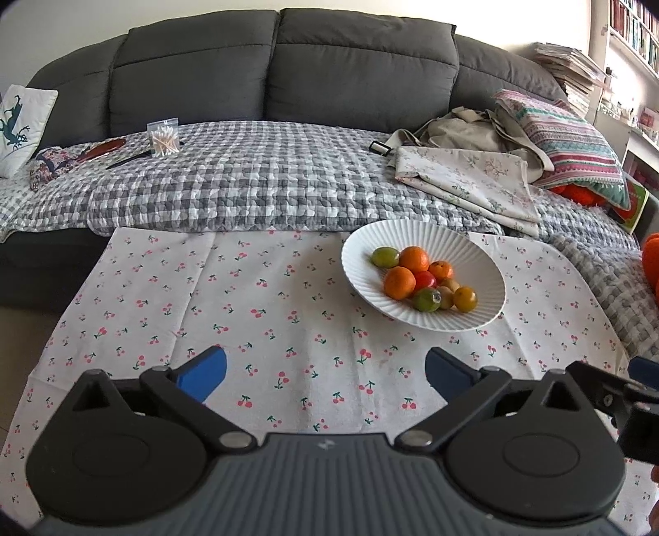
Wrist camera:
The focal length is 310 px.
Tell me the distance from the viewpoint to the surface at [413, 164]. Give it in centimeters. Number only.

55.4

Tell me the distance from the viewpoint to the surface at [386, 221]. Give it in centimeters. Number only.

44.0

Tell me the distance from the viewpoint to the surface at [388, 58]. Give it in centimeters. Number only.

75.0

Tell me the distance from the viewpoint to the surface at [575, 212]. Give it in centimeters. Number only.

55.0

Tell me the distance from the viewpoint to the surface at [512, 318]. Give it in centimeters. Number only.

35.5

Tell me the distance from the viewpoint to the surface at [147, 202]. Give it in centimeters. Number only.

43.5

